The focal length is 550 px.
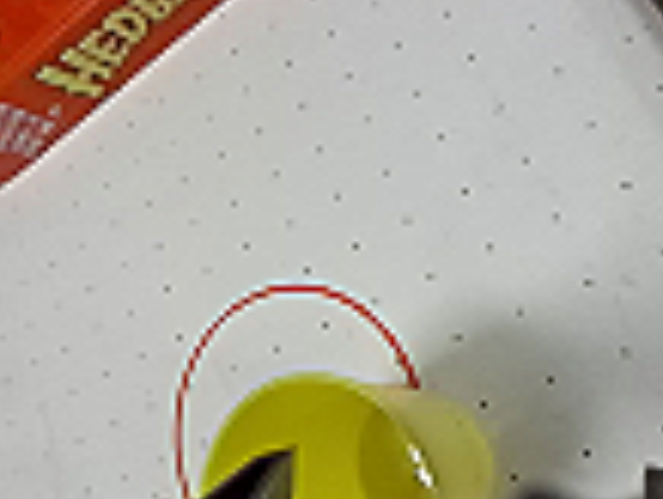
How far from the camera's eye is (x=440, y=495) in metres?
0.13

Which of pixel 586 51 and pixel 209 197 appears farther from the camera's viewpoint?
pixel 209 197

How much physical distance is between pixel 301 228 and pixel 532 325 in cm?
10.9

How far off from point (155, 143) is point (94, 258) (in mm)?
72

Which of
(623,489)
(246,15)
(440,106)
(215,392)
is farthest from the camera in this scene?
(246,15)

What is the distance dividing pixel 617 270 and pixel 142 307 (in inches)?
8.78

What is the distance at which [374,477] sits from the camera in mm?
212

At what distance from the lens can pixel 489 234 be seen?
204 mm

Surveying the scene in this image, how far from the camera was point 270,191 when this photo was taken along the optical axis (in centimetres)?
26.1

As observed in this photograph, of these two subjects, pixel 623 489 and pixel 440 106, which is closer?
pixel 623 489

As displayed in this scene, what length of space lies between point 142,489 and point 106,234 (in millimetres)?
134

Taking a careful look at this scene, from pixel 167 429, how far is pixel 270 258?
0.312ft

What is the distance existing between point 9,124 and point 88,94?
0.153 ft

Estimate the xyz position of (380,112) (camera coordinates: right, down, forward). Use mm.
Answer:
(22, -60, 239)

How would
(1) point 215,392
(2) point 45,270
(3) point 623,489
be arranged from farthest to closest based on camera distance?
(2) point 45,270
(1) point 215,392
(3) point 623,489

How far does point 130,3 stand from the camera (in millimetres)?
283

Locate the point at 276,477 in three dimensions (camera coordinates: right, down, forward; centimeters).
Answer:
(-1.1, 4.5, 11.2)

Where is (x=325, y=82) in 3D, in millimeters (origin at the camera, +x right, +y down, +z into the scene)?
(-2, -78, 257)

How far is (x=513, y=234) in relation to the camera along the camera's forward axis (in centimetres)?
20.0

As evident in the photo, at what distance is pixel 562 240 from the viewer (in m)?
0.19

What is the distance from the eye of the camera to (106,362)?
0.30m

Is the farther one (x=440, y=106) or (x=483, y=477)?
(x=440, y=106)

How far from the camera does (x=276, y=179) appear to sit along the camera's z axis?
0.856ft
